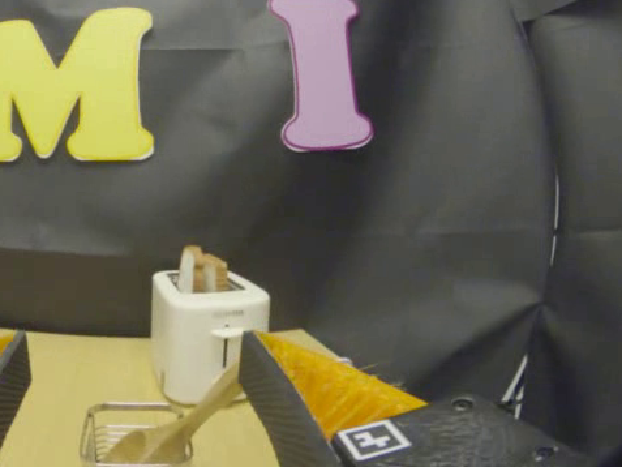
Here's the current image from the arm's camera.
* **depth at the spot at pixel (185, 63) (mm):** 644
* **the spot at pixel (38, 39) to the spot at pixel (185, 63) dist (mm):** 288
* **depth at the spot at pixel (466, 227) (mm):** 754
* **the spot at pixel (38, 39) depth (from camera) (mm):** 582
* **the spot at pixel (196, 435) distance from lens (mm):** 415
